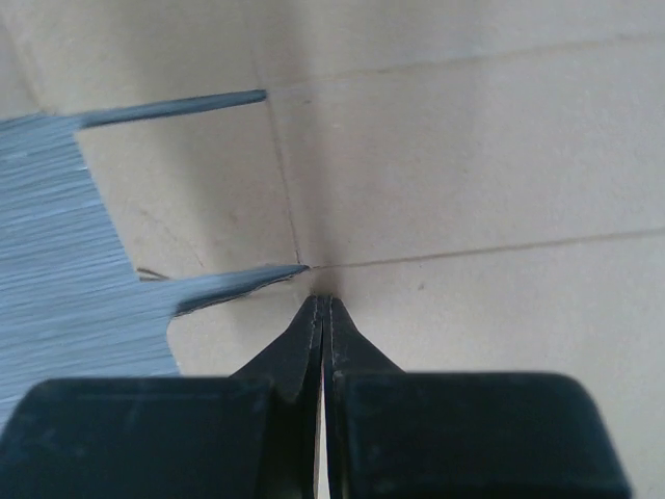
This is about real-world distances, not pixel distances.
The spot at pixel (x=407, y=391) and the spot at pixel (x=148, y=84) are 12.3cm apart.
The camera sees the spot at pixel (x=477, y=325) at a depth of 16.6cm.
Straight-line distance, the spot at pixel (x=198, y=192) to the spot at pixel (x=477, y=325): 11.9cm.
